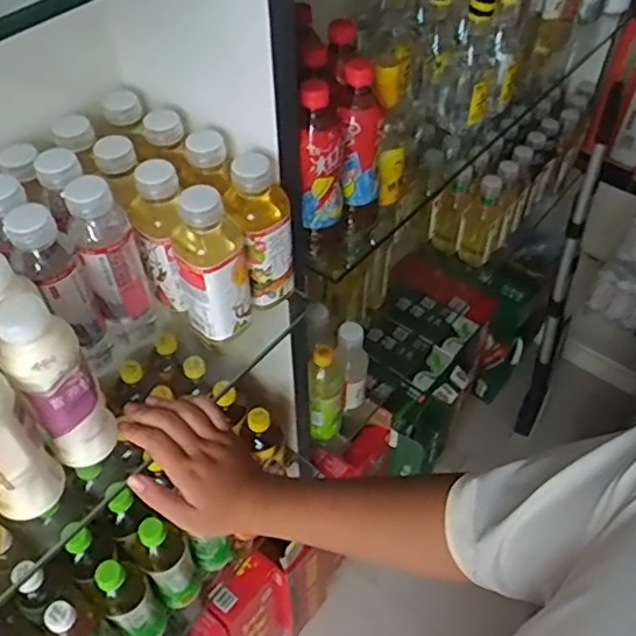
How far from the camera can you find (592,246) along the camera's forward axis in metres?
2.20

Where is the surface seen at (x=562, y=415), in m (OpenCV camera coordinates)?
(0.768, 0.306, 2.038)

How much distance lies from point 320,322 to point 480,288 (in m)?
0.73

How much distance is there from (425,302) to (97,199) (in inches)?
45.00

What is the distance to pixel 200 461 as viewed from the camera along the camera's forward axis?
0.63 m

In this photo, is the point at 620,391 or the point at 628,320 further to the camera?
the point at 628,320

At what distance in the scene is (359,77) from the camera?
68.5 centimetres

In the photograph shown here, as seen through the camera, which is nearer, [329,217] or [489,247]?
[329,217]

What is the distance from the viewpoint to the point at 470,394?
1.93m

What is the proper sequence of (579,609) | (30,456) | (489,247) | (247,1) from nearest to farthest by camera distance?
(579,609) < (30,456) < (247,1) < (489,247)

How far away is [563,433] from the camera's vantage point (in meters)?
2.04

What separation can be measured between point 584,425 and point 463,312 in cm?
73.3

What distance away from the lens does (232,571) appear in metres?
1.19

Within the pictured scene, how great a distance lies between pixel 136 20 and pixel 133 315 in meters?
0.31

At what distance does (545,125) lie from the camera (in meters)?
1.46

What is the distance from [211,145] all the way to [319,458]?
0.78 metres

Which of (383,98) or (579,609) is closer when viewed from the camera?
(579,609)

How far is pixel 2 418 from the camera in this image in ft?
1.63

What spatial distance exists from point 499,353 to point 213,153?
132.7 cm

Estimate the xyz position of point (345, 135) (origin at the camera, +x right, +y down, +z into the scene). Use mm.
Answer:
(30, -203, 720)

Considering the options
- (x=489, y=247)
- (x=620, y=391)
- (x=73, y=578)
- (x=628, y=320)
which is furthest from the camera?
(x=628, y=320)

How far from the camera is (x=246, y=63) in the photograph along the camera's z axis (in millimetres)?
667

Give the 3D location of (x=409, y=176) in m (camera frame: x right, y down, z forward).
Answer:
(0.197, -0.306, 1.397)
